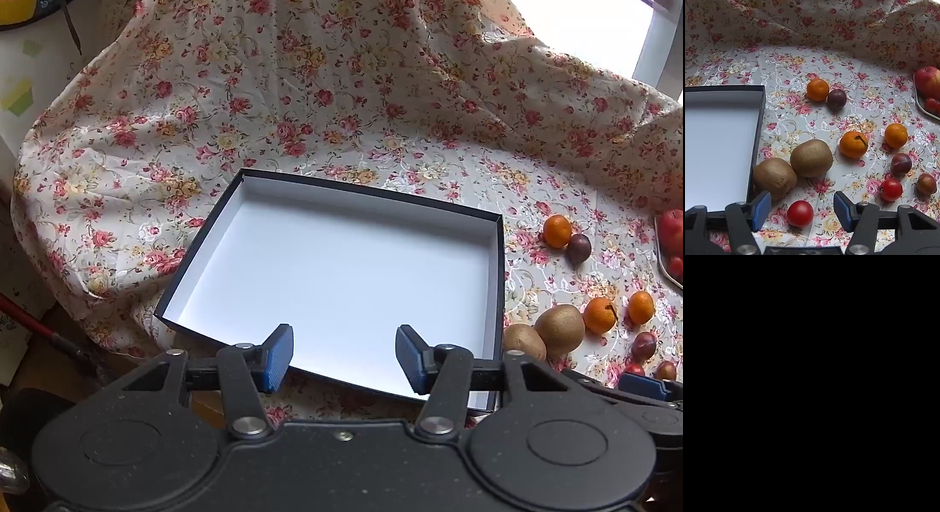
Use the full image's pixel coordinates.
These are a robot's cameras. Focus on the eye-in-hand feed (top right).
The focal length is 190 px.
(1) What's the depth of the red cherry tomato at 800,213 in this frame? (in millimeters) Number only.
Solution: 221
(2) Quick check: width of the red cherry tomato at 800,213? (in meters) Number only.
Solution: 0.033
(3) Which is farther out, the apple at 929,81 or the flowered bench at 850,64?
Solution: flowered bench
